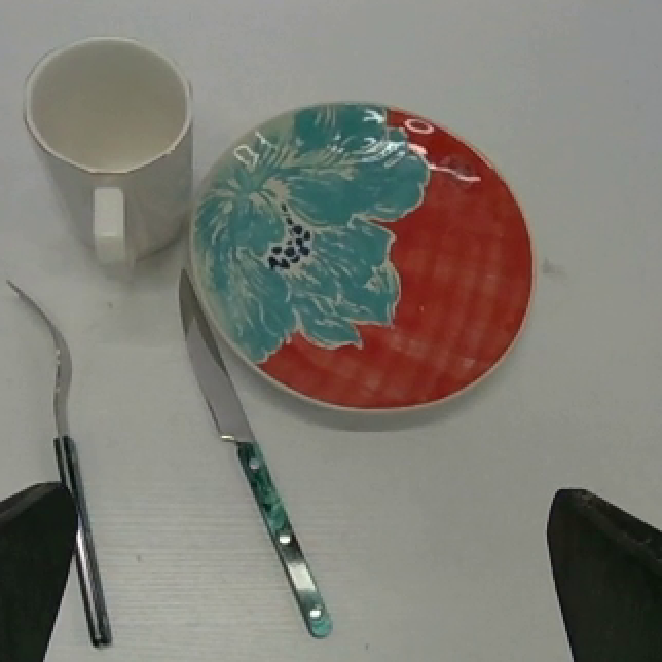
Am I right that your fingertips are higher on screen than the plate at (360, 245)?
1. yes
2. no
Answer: 2. no
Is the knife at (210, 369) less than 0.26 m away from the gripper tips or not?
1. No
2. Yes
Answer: 1. No
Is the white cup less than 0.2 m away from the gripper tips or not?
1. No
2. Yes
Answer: 1. No
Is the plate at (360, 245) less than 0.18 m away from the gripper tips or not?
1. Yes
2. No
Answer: 2. No
